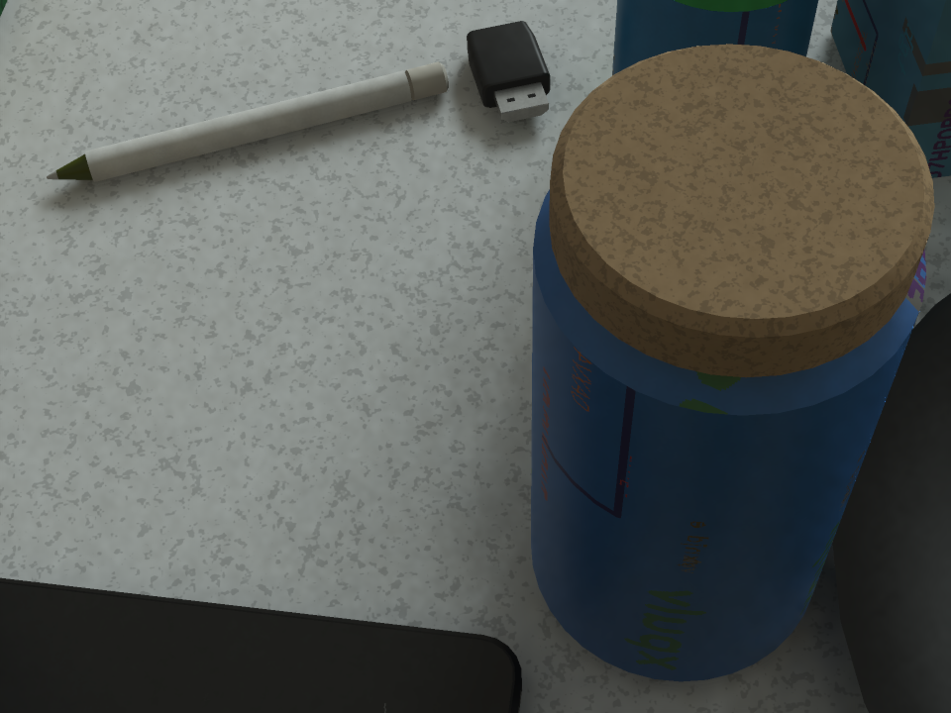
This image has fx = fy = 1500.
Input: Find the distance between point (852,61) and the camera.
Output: 43.4 centimeters or so.
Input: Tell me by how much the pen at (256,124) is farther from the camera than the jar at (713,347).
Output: Roughly 19.7 centimeters.
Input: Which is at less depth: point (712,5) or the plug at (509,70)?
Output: I'd say point (712,5).
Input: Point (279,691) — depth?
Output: About 33.2 centimeters from the camera.
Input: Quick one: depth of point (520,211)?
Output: Close to 41.6 centimeters.
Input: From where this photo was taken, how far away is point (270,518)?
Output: Point (270,518) sits about 36.5 centimeters away.
